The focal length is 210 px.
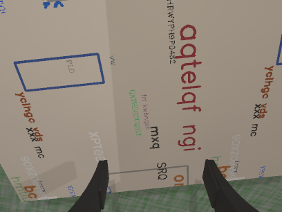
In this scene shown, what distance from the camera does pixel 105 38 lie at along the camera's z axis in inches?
4.67

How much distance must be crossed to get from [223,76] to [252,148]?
6.7cm

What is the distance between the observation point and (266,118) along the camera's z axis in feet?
0.478

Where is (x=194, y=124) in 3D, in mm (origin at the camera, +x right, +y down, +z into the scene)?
(38, 14, 148)

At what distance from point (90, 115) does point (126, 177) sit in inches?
2.48

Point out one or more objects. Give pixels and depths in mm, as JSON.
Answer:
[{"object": "book", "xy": [147, 75], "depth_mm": 130}]

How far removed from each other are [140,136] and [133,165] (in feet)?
0.093

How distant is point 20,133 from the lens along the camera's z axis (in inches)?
5.88

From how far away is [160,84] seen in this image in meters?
0.132

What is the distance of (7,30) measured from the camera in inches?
4.59

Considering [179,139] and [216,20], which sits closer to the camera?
[216,20]

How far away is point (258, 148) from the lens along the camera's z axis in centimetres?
15.8

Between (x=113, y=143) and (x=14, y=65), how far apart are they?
3.14 inches

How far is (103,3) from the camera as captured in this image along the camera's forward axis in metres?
0.110

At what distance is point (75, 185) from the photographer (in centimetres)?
17.5

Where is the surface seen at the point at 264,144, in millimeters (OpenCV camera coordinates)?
(95, 29, 157)
